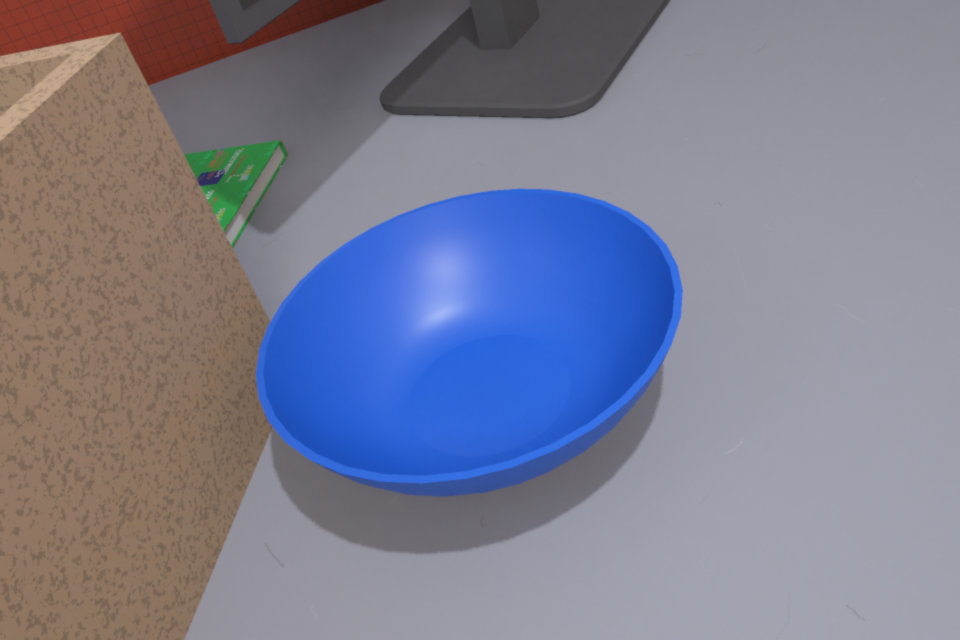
camera to the bowl at x=471, y=341 distance pls
=> The camera is 379 millimetres from the bowl at x=471, y=341.
Compared with the point at x=39, y=416, is the point at x=402, y=308 farther from the camera? Reply YES or NO.
=> YES.
200 millimetres: is the point at x=512, y=339 farther than that from the camera? Reply YES or NO.
=> YES.
